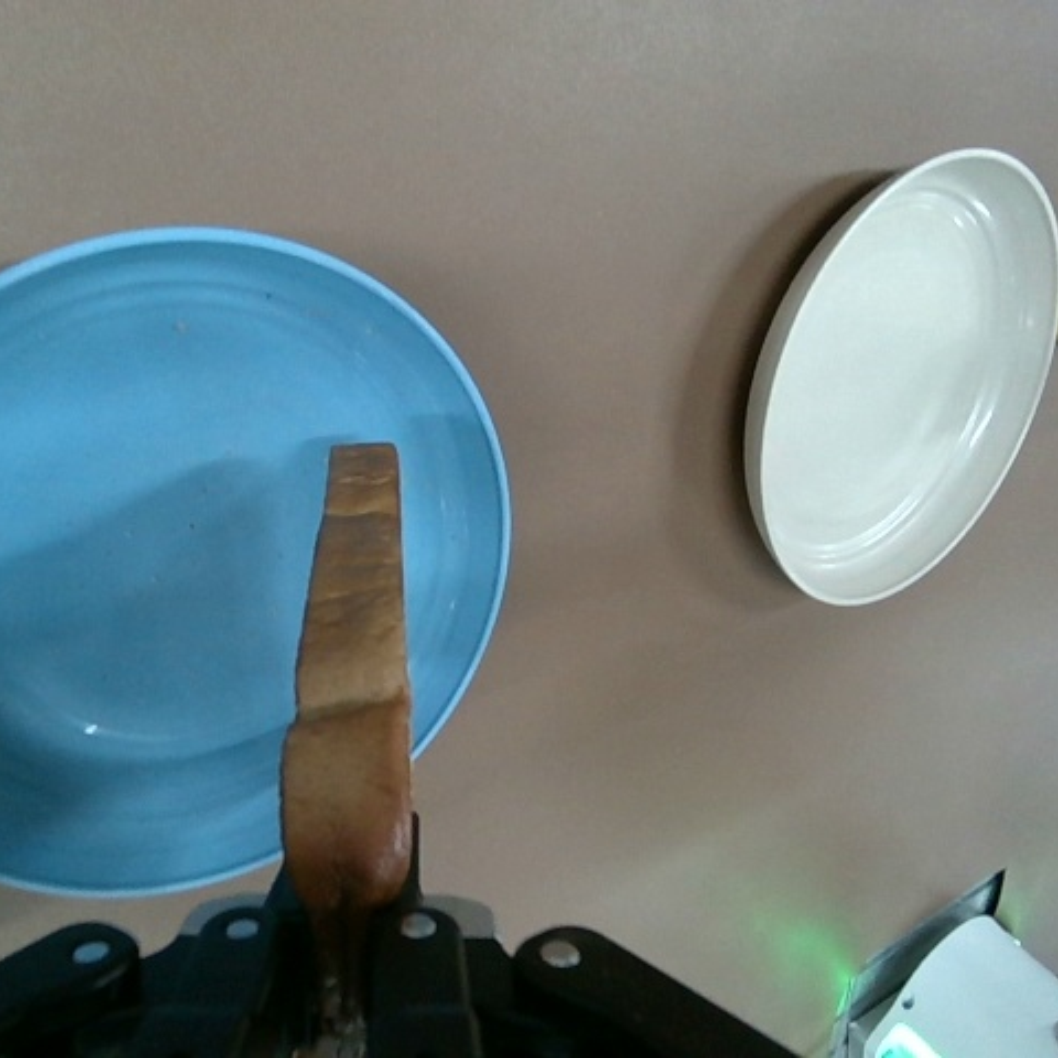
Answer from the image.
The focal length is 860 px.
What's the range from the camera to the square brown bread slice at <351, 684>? Around 0.134 meters.
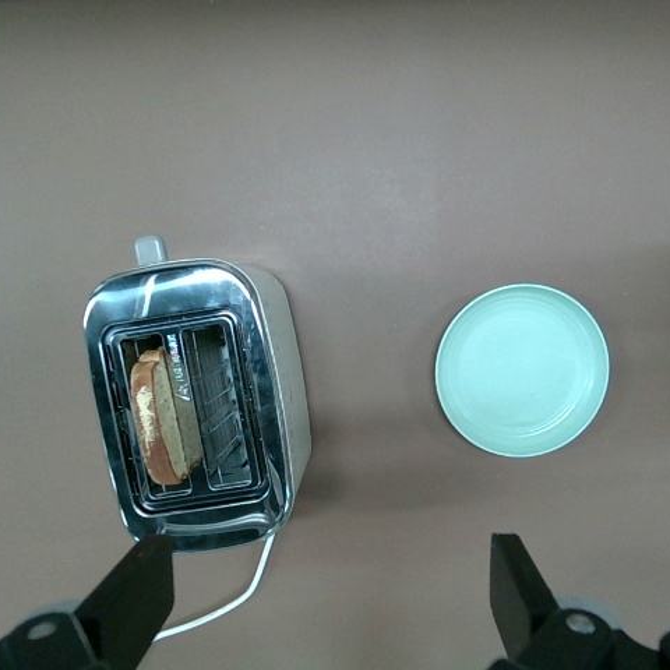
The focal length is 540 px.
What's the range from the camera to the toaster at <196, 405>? Around 0.459 meters.
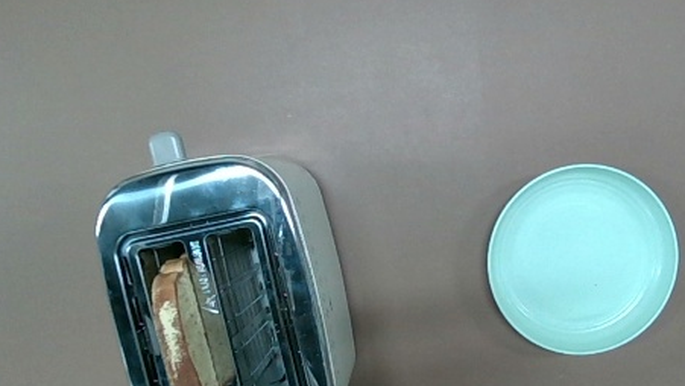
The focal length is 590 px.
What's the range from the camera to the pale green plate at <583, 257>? Around 0.620 meters.
